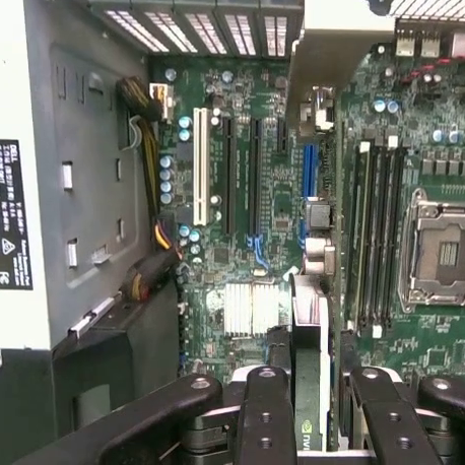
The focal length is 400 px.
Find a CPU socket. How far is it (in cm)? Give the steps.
Location: (449, 237)
Endpoints: (446, 304), (450, 202)
Span in pixels = √((450 - 446)² + (304 - 202)²) = 102 px
True span ≈ 8.4 cm
Distance = focal length × true span / span in pixels = 400 × 8.4 / 102 = 32.9 cm
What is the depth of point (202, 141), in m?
0.290
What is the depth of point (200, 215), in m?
0.301
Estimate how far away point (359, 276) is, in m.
0.295
